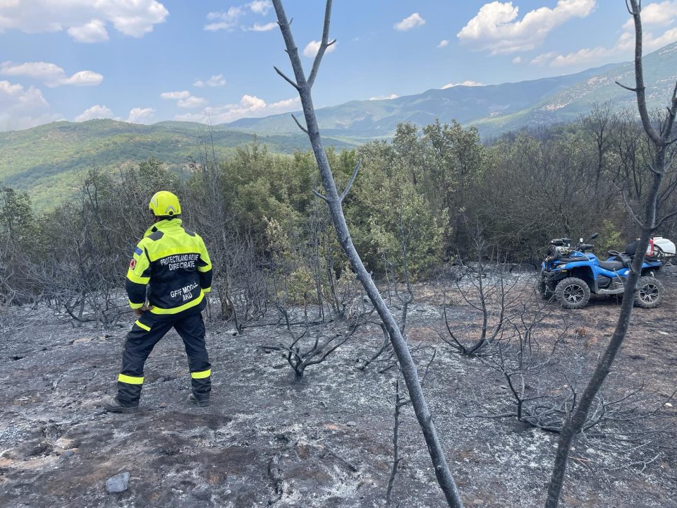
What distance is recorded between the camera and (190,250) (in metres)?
3.80

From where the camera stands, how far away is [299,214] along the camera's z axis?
14.6 m

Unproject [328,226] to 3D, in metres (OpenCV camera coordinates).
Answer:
(-0.18, -0.53, 7.82)

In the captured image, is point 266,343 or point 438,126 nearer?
point 266,343

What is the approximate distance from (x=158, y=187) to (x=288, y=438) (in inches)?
323

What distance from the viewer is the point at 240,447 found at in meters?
3.16

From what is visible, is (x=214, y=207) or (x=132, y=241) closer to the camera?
(x=214, y=207)

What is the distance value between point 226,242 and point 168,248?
331 cm

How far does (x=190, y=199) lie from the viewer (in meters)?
9.16

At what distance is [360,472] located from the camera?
293 centimetres

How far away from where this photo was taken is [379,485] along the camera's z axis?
279cm

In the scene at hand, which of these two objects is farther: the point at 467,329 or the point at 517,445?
the point at 467,329

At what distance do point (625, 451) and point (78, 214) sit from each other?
13262 millimetres

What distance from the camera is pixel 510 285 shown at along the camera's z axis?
1018 cm

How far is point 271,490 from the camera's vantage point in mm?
2695

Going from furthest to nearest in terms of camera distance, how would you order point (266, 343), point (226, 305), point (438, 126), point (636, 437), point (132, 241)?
point (438, 126) > point (132, 241) > point (226, 305) > point (266, 343) > point (636, 437)

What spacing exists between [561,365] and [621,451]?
1.88 m

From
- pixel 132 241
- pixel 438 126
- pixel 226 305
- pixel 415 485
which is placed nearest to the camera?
pixel 415 485

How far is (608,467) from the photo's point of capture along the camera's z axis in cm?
303

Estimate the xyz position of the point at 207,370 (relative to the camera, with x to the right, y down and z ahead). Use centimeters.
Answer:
(-125, 111, 389)

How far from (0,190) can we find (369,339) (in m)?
19.8

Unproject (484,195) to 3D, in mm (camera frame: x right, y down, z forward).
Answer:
(4933, -1961, 13742)

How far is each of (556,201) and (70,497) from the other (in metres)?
12.3
